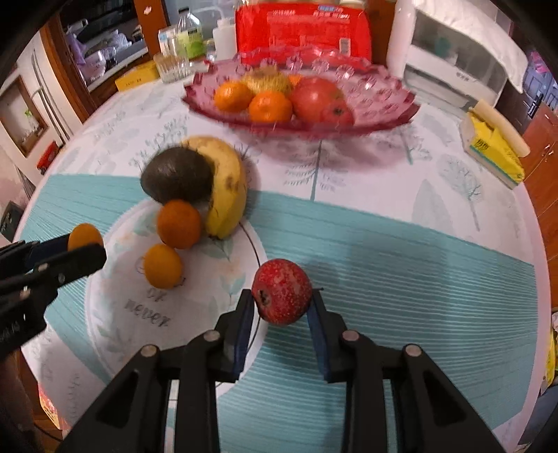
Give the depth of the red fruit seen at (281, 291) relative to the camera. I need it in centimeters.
Close to 9.9 cm.
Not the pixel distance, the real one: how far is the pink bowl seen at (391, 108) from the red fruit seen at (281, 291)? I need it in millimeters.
Straight line: 238 mm.
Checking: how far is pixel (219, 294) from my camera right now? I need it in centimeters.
Looks like 15.6 cm.
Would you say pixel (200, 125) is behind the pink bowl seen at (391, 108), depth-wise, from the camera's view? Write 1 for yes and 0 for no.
1
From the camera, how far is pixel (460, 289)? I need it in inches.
I'd say 5.7 in.
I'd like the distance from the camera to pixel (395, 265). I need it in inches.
It's 6.3 in away.
